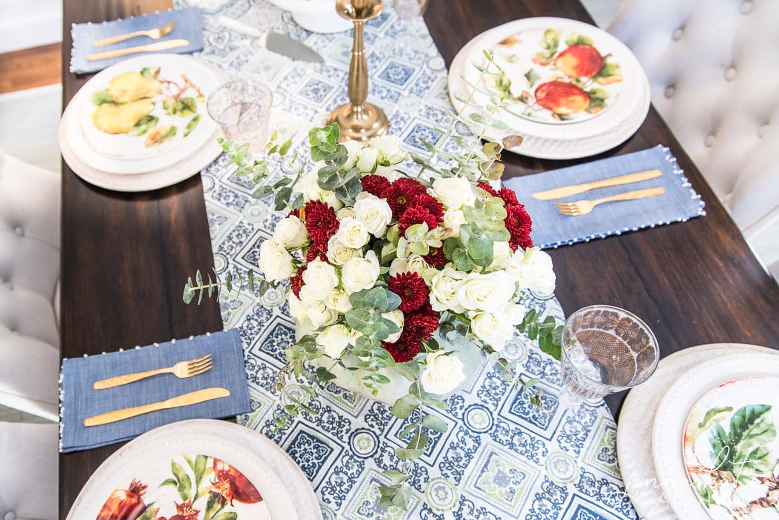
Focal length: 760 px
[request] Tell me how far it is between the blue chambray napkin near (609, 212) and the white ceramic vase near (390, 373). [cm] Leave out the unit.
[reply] 44.9
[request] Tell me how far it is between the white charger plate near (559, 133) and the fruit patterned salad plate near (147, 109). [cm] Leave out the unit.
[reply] 64.4
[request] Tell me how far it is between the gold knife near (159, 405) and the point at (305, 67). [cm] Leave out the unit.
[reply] 63.9
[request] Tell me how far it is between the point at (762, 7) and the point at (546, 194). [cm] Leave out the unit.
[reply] 50.1
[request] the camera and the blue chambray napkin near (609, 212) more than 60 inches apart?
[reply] no
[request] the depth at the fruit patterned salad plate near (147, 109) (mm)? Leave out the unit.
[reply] 1201
